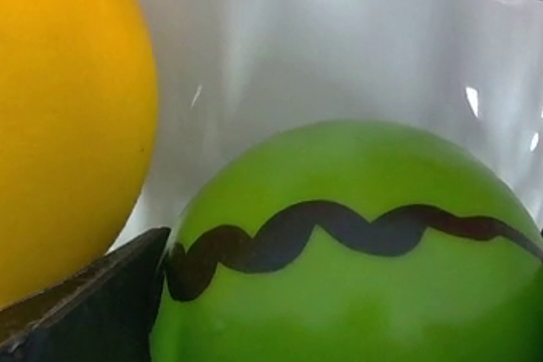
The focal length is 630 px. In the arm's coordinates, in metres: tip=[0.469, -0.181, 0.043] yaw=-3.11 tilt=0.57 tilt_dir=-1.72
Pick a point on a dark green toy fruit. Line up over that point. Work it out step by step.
Dark green toy fruit: at (353, 335)
Where the gripper would land: (356, 238)
Offset right in the picture ≈ -0.006 m
Offset up in the picture ≈ 0.010 m, after correcting for the viewing angle (in raw pixels, the point is below the landing spot)
Picture right, in the arm's axes = (cos(yaw), sin(yaw)) = (cos(-3.11), sin(-3.11)) = (-1.000, -0.032)
Picture up, in the arm's axes = (-sin(yaw), cos(yaw)) = (0.032, -1.000)
Move = offset right · picture right + offset up · picture up = -0.006 · (-1.000, -0.032) + 0.010 · (0.032, -1.000) = (0.006, -0.010) m
New position = tip + move = (0.469, -0.181) + (0.006, -0.010) = (0.475, -0.191) m
Length of the move = √(0.006² + (-0.010)²) = 0.012 m
Lined up to begin with (within 0.02 m)? 0.012 < 0.02, so yes
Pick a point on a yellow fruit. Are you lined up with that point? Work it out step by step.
Yellow fruit: at (2, 80)
Where the gripper would land: (356, 238)
Offset right in the picture ≈ -0.059 m
Offset up in the picture ≈ 0.046 m
Picture right, in the arm's axes = (cos(yaw), sin(yaw)) = (cos(-3.11), sin(-3.11)) = (-1.000, -0.032)
Picture up, in the arm's axes = (-sin(yaw), cos(yaw)) = (0.032, -1.000)
Move = offset right · picture right + offset up · picture up = -0.059 · (-1.000, -0.032) + 0.046 · (0.032, -1.000) = (0.060, -0.044) m
New position = tip + move = (0.469, -0.181) + (0.060, -0.044) = (0.529, -0.225) m
Length of the move = √(0.060² + (-0.044)²) = 0.074 m
Lined up (within 0.02 m)? 0.074 ≥ 0.02, so no
